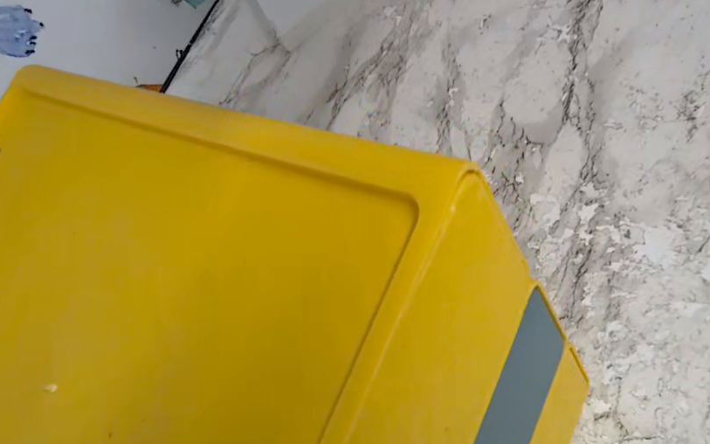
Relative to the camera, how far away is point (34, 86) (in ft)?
0.811

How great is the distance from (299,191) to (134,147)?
2.81 inches

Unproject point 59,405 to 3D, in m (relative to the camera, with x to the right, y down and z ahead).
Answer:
(-0.081, 0.049, 0.176)

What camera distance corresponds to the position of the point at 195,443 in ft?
0.486

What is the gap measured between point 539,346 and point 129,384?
0.141m

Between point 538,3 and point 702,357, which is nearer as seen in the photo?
point 702,357

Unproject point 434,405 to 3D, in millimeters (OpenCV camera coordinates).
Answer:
(22, 47, 156)

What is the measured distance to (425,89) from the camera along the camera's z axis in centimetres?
46.7

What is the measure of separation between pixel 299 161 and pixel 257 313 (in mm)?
40

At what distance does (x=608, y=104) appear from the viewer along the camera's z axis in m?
0.384

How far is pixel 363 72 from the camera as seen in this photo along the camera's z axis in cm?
50.8

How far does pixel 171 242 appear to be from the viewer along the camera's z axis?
18.2cm

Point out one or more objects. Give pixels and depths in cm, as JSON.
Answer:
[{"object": "drawer", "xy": [112, 398], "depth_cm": 16.7}]

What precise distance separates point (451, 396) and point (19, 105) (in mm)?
193

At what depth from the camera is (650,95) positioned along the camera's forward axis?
1.220 feet

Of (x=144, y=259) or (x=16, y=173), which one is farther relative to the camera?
(x=16, y=173)

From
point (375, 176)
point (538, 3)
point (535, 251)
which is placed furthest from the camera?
point (538, 3)

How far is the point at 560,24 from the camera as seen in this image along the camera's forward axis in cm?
43.2
